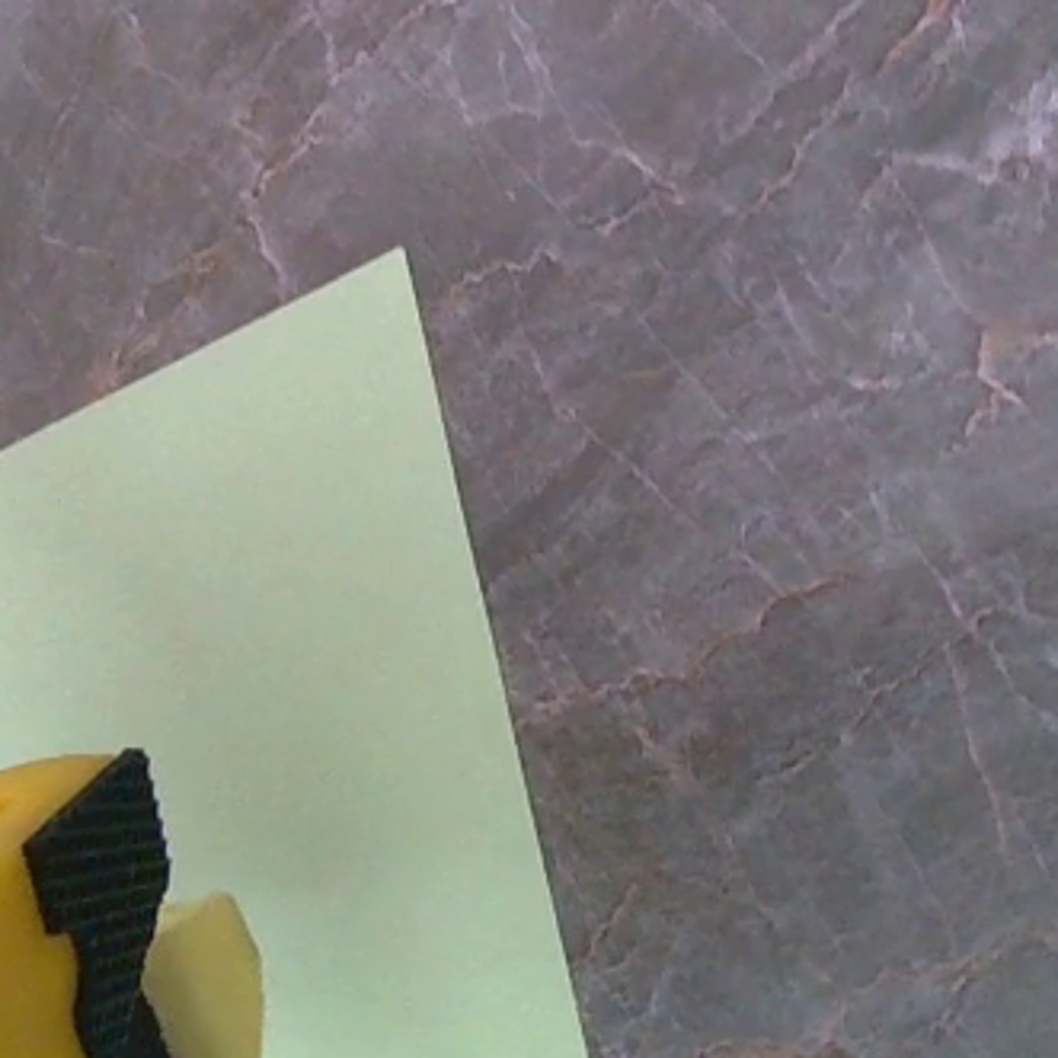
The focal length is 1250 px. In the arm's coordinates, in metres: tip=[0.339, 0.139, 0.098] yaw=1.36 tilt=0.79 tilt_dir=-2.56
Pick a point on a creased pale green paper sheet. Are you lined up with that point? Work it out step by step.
Creased pale green paper sheet: at (212, 573)
Spot straight below the gripper: (998, 655)
Offset right in the image ≈ -0.155 m
Offset up in the image ≈ 0.002 m
Image right, in the arm's axes = (cos(yaw), sin(yaw)) = (cos(1.36), sin(1.36)) = (0.209, 0.978)
Image up, in the arm's axes = (-sin(yaw), cos(yaw)) = (-0.978, 0.209)
Move = offset right * image right + offset up * image up = -0.155 * (0.209, 0.978) + 0.002 * (-0.978, 0.209) = (-0.034, -0.151) m
Target = tip + move = (0.339, 0.139) + (-0.034, -0.151) = (0.305, -0.012) m
Distance to move = sqrt((-0.034)^2 + (-0.151)^2) = 0.155 m
Lined up (within 0.02 m)? 0.155 >= 0.02, so no
